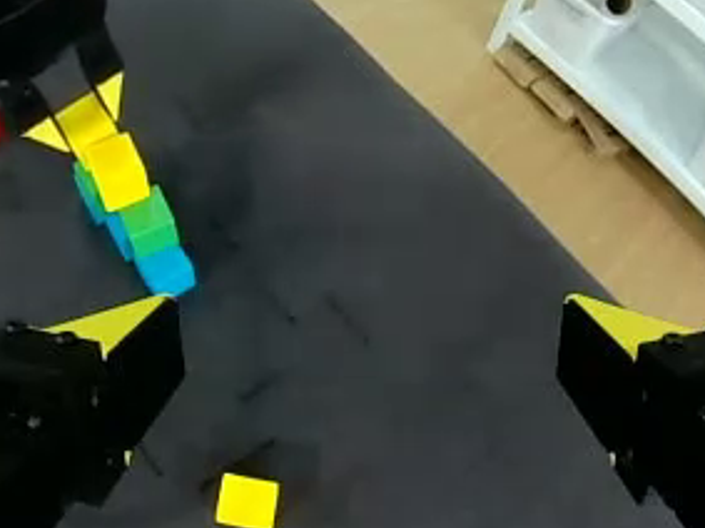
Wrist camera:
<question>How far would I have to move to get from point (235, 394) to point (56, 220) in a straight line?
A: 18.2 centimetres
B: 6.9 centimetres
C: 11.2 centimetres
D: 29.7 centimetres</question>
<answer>A</answer>
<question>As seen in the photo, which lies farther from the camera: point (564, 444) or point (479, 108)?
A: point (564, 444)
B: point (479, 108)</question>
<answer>B</answer>
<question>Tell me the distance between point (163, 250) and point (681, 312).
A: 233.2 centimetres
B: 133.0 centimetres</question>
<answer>B</answer>
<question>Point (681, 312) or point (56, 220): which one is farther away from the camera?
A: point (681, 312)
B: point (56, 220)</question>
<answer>A</answer>
